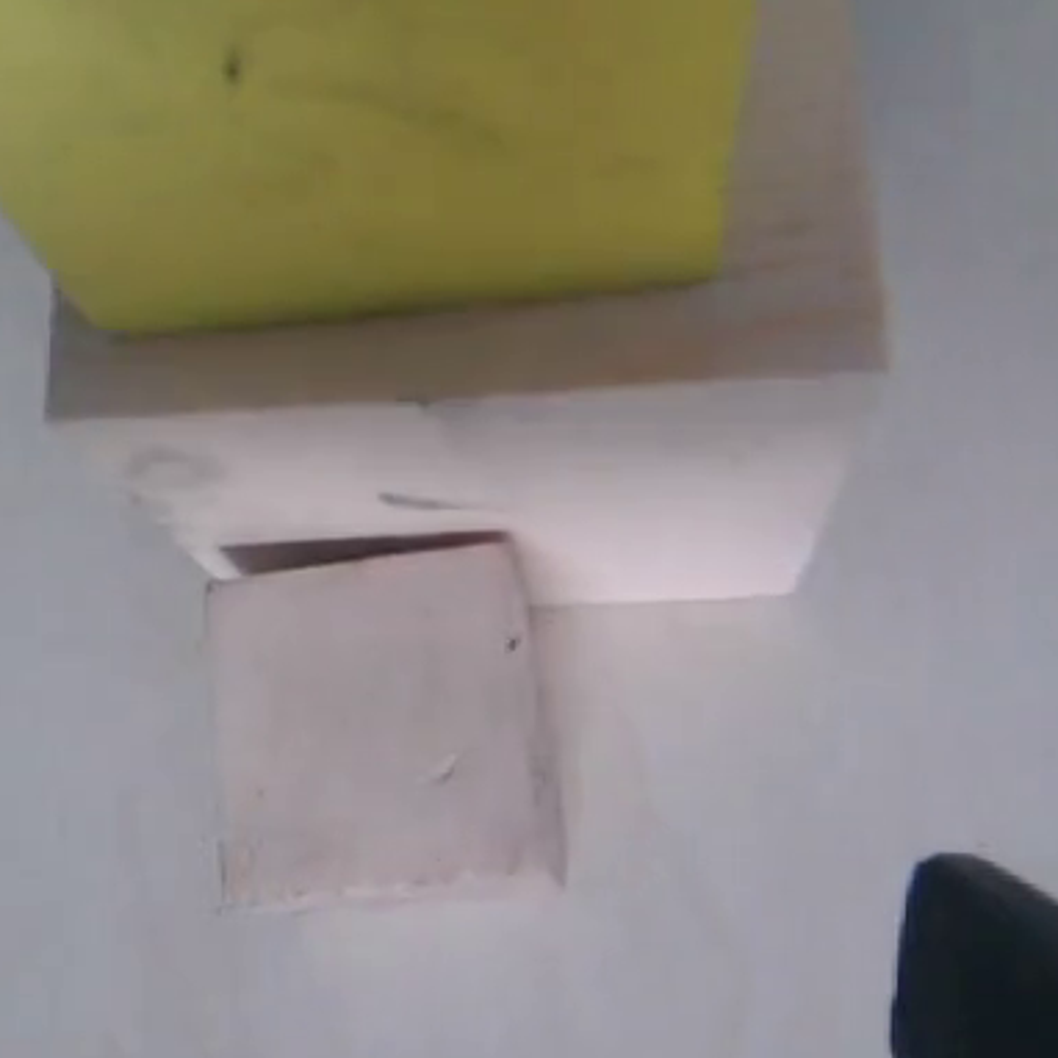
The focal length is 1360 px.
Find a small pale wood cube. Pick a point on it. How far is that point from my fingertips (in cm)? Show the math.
Where the fingertips would meet: at (409, 967), depth ≈ 12.0 cm
Small pale wood cube: at (380, 710), depth ≈ 16.4 cm
Forward = object depth - fingertip depth = 16.4 - 12.0 = 4.4 cm
Right of the fingertips ≈ -0.3 cm
Down from the fingertips ≈ -1.8 cm
Straight-line distance = √(forward² + right² + down²) = √(4.4² + (-0.3)² + (-1.8)²) = 4.8 cm
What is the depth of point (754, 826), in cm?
19.0
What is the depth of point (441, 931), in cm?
19.4
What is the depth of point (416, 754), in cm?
16.2
